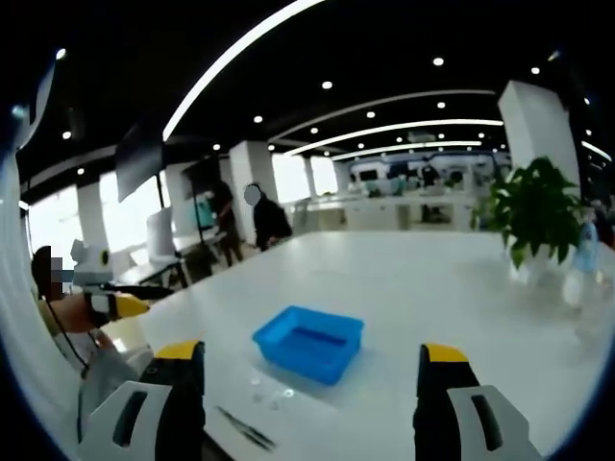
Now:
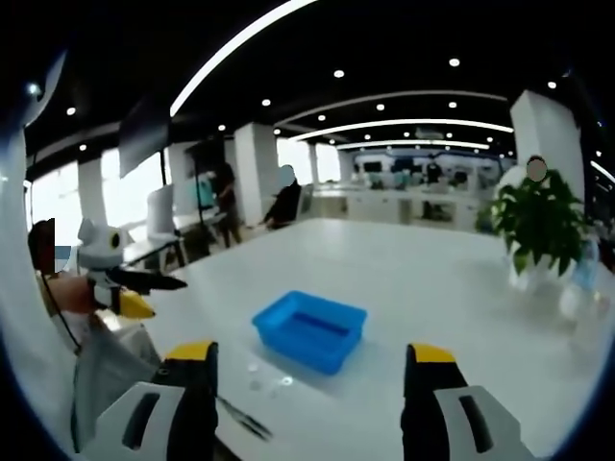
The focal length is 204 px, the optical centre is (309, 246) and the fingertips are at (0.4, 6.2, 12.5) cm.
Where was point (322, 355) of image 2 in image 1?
[322, 367]
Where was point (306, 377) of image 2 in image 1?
[307, 389]
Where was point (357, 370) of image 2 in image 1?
[358, 378]
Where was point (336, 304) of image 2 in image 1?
[334, 316]
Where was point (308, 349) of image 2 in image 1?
[307, 361]
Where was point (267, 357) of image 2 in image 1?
[269, 371]
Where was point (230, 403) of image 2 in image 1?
[232, 415]
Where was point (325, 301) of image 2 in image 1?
[322, 314]
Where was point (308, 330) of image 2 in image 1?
[308, 343]
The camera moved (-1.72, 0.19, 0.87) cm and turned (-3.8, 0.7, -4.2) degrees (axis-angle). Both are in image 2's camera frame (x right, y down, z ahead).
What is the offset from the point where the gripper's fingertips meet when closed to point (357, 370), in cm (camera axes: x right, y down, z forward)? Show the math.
In image 1: (358, 378)
Lens distortion: too large to triangulate
Estimated depth ≈ 26.8 cm
Right of the camera ≈ 7.5 cm
Down from the camera ≈ 19.1 cm
Offset = (right, down, depth) - fingertips = (7.5, 19.1, 26.8) - (0.4, 6.2, 12.5) = (7.1, 12.9, 14.3) cm
Between the fingers? no
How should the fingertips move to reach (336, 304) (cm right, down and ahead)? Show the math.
In image 1: (334, 316)
Lens distortion: small
With the camera's turn undone = (334, 316) rotated by (3.8, -0.7, 4.2) degrees = (326, 303)
Disparity in x = 326 - 336 = -10 px
Pixels from centre = 326 - 309 = 17 px
Depth = (focal length * move right - pixels from centre * move ahead) / disparity = (204 * (-1.72) - 17 * 0.87) / (-10) = (-350.88 - 14.79) / (-10) = -365.67 / (-10) = 36.6 cm
Right of the camera ≈ 5.1 cm
Down from the camera ≈ 10.8 cm
Offset = (right, down, depth) - fingertips = (5.1, 10.8, 36.6) - (0.4, 6.2, 12.5) = (4.7, 4.6, 24.1) cm
Between the fingers? no
